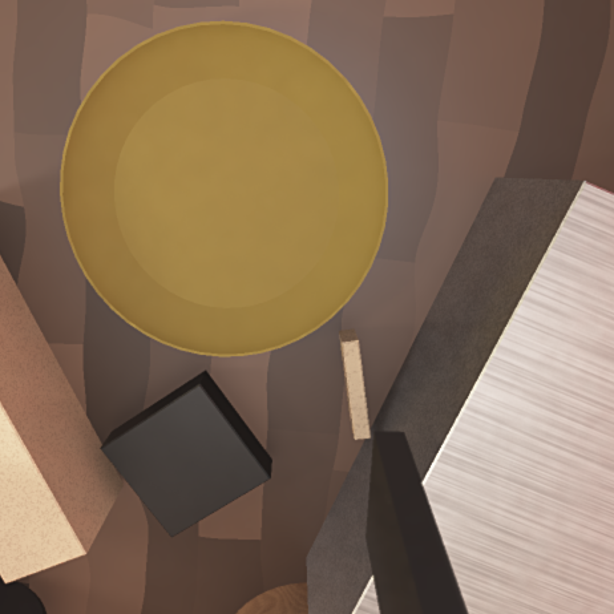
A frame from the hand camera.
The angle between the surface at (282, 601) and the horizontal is 87°.
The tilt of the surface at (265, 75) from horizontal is 29°.
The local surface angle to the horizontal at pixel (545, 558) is 0°.
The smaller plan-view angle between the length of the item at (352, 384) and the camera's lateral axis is 82°.
